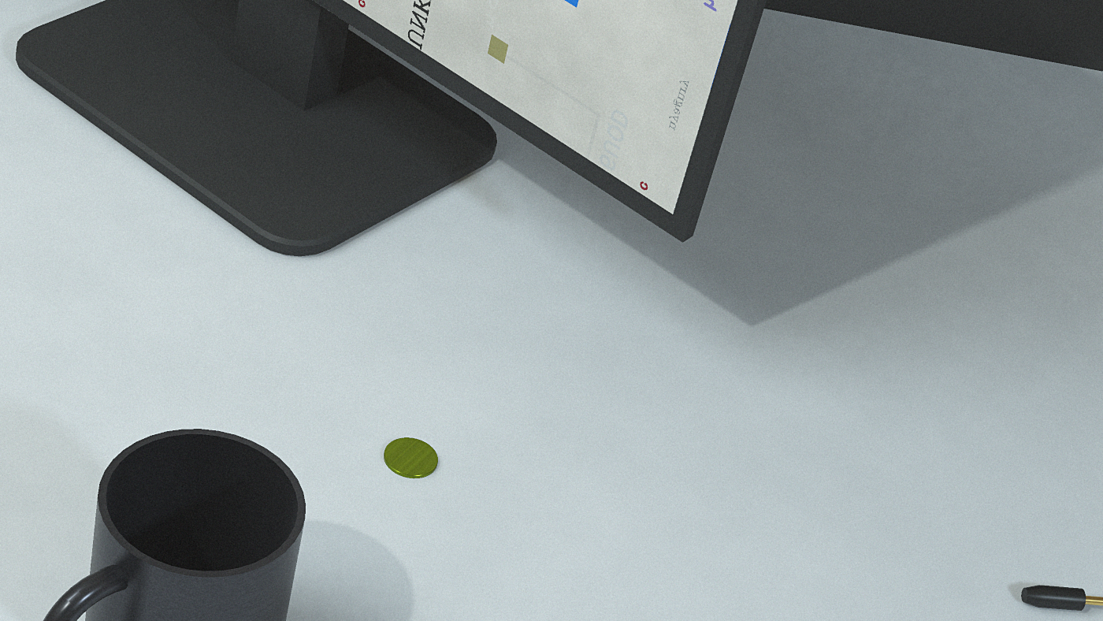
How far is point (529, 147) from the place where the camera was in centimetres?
117.3

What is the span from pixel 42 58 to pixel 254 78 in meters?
0.111

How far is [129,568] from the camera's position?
78.2 cm

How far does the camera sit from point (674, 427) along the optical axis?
3.352ft

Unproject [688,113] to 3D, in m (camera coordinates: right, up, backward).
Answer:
(0.061, 0.088, -0.959)

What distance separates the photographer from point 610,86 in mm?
982

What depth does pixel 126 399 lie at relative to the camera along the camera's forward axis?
37.83 inches

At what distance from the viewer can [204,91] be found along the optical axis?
1.134m

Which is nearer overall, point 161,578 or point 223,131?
point 161,578

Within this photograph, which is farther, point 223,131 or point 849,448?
point 223,131

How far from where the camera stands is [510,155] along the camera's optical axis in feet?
3.818

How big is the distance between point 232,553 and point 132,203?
10.25 inches

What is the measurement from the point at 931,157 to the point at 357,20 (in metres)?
0.366

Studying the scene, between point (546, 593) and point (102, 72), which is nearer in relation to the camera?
point (546, 593)

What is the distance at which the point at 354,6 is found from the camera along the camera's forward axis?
1067 millimetres

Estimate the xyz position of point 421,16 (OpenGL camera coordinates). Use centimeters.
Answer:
(-6.2, 14.1, -104.1)

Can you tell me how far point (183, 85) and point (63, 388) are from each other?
0.234 m

